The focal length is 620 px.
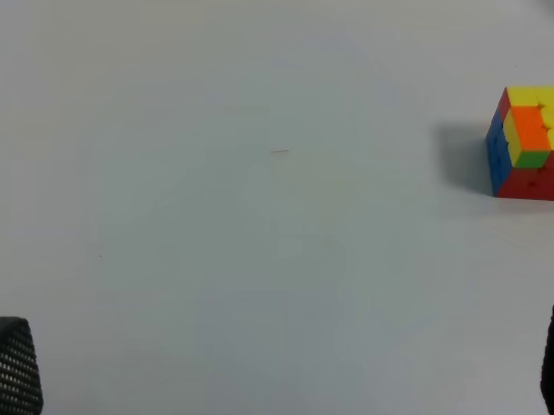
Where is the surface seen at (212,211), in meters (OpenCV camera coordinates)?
(-0.045, 0.003, 0.430)

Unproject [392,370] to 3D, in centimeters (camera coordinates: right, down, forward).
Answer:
(6.8, 9.7, 36.8)

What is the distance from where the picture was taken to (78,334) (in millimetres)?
378

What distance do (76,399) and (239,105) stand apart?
246 mm

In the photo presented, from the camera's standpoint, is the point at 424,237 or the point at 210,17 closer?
the point at 424,237

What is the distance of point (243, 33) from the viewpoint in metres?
0.532

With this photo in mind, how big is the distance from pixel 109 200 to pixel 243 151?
0.336ft

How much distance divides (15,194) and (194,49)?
0.188 meters

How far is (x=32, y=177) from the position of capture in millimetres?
445

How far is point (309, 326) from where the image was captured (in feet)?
1.255

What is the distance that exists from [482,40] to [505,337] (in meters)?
0.267

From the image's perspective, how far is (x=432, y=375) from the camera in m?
0.366

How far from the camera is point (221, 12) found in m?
0.547

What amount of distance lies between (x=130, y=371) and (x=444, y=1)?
0.412m

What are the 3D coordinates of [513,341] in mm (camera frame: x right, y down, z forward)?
(143, 81, 379)

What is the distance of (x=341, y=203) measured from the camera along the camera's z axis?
435mm

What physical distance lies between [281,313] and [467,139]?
0.655ft

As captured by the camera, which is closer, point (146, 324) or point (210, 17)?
point (146, 324)

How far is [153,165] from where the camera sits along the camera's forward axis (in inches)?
17.78

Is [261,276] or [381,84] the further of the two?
[381,84]

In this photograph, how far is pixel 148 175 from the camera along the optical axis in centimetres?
44.7
